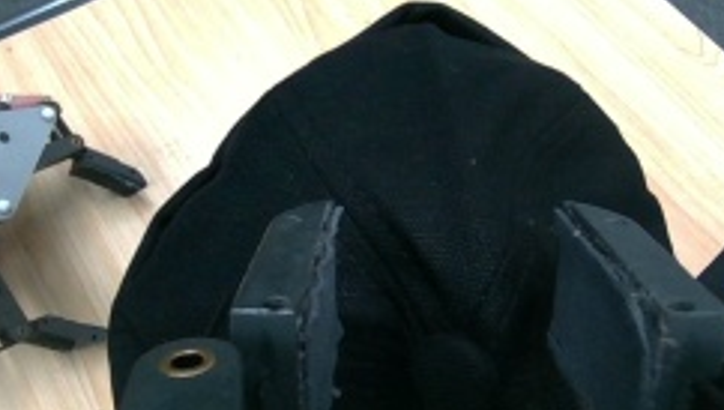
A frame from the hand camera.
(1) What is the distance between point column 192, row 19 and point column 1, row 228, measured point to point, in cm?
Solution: Around 19.5 cm.
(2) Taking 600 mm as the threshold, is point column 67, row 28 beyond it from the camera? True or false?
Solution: false
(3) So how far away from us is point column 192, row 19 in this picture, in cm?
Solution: 48.3 cm.
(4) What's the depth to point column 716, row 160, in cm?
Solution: Maybe 42.6 cm.
